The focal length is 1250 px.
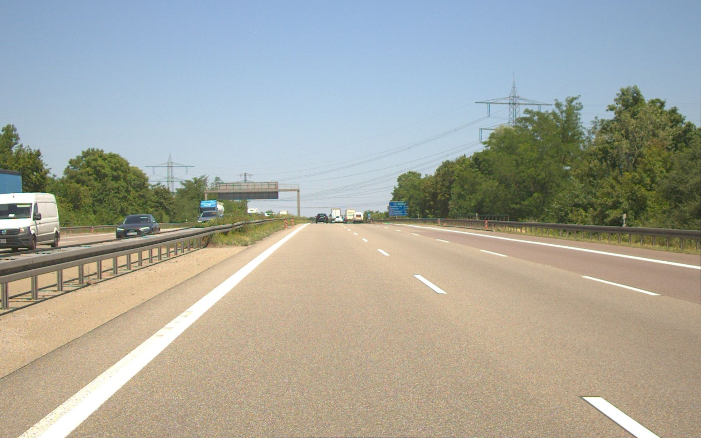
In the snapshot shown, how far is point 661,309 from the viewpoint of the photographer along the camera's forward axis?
753 inches

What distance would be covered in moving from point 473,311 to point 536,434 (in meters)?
9.84

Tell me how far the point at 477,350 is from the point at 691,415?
4.13 metres

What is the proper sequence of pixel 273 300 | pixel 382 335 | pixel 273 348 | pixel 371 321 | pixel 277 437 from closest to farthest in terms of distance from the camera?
pixel 277 437 < pixel 273 348 < pixel 382 335 < pixel 371 321 < pixel 273 300

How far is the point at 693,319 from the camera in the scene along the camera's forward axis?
57.5 ft

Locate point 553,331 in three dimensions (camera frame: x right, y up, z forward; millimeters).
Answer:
(2535, -1434, 15420)

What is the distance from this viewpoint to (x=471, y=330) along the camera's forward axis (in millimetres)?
15556

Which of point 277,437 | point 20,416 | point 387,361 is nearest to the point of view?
point 277,437

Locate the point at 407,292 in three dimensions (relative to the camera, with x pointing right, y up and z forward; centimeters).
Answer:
(105, -137, 2218)

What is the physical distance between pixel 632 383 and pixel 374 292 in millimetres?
10927

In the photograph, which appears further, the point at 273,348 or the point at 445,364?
the point at 273,348

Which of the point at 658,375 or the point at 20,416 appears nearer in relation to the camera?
the point at 20,416

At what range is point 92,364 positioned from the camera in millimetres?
11823

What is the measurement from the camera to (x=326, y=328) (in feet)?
51.2

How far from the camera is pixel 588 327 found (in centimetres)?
1618

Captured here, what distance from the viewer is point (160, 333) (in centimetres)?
1488

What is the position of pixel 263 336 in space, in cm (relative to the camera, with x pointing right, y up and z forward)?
(-99, -142, 1459)

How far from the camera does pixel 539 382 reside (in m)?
10.9

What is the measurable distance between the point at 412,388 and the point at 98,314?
8342mm

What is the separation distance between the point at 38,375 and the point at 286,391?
7.85ft

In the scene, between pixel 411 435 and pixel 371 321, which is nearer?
pixel 411 435

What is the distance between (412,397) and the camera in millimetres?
10107

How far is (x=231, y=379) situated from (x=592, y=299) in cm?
1116
